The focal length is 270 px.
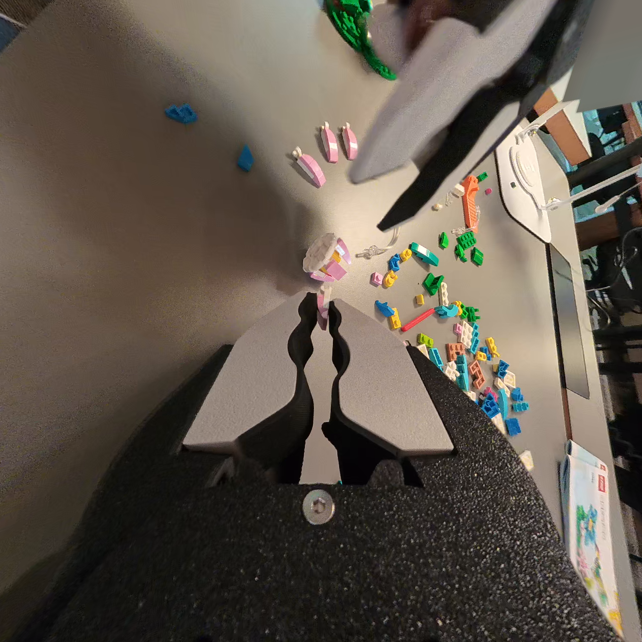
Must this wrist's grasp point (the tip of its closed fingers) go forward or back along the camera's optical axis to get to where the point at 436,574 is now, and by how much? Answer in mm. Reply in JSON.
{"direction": "back", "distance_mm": 101}

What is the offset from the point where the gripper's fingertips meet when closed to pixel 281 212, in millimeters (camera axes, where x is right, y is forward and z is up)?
(-27, 37, 63)

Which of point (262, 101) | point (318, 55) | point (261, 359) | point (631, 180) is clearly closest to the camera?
point (261, 359)

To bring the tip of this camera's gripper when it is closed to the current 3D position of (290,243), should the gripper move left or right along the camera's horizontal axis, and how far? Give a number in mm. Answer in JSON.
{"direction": "left", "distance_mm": 21}

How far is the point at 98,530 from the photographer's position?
4.9cm

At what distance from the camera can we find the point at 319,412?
0.548 ft

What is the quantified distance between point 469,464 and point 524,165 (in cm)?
55.9

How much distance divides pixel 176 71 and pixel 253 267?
12.2 centimetres

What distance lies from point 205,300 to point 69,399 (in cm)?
6.8

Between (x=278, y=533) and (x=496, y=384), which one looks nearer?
(x=278, y=533)

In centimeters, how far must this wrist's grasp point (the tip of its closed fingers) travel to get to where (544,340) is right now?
39.2

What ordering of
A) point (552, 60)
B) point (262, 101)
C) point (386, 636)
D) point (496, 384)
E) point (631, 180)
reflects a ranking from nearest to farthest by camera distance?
point (386, 636)
point (552, 60)
point (262, 101)
point (496, 384)
point (631, 180)

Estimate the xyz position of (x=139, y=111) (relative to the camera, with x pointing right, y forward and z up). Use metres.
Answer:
(-0.096, 0.142, 0.111)

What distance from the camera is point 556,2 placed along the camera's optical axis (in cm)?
10.1

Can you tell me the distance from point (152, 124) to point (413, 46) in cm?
13.3

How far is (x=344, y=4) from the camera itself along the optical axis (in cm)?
24.4

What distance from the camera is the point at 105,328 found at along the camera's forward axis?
0.118 meters

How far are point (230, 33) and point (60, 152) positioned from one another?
5.77 inches

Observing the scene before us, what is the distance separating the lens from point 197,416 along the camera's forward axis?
69 millimetres

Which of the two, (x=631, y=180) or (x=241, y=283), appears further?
(x=631, y=180)

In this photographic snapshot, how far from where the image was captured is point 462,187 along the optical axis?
1.033 ft

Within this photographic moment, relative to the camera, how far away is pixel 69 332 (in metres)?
0.111

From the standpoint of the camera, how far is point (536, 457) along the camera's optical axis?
30.1cm

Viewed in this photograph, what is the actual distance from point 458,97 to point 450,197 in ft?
0.771

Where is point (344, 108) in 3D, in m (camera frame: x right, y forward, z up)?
(0.020, 0.236, 0.186)

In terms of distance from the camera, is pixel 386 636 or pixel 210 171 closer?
pixel 386 636

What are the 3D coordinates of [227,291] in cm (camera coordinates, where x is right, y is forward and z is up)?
(-5.2, 15.0, 1.7)
